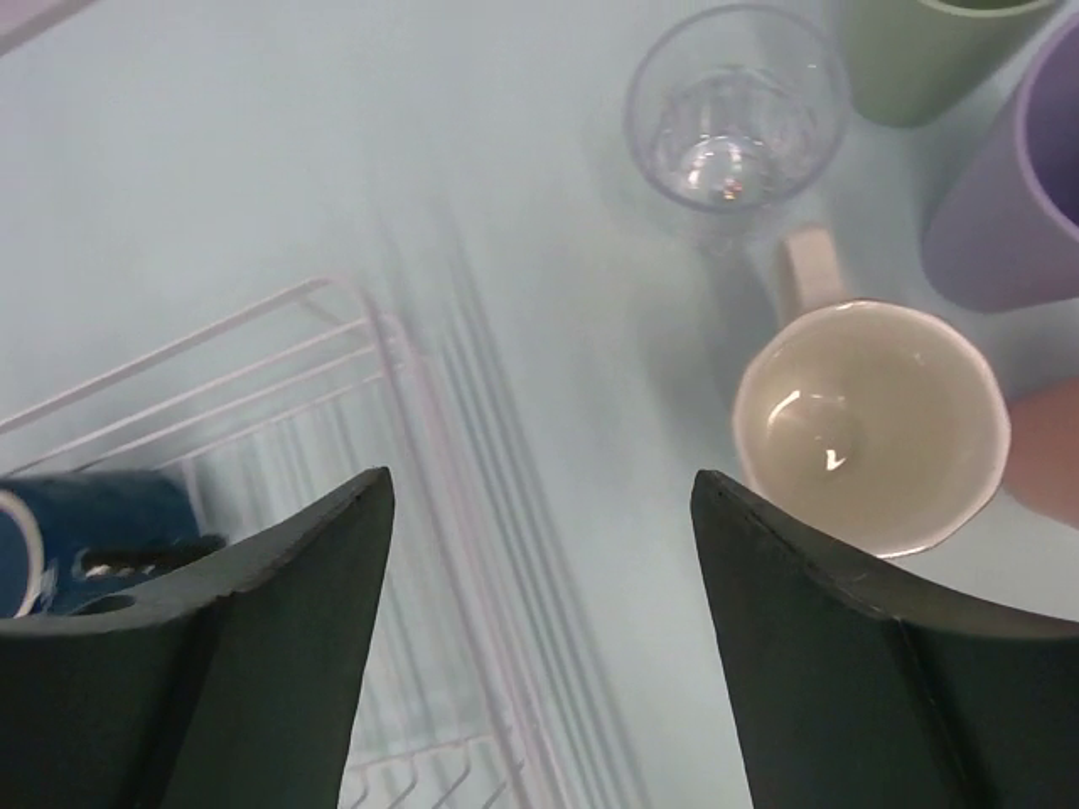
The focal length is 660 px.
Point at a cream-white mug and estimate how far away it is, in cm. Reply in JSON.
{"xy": [874, 430], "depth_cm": 30.3}
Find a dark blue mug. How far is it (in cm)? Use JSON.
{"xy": [85, 535], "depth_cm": 30.6}
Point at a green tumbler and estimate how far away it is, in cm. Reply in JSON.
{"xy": [919, 54], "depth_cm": 24.4}
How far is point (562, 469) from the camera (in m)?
0.343
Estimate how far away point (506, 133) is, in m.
0.358
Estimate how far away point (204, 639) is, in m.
0.069
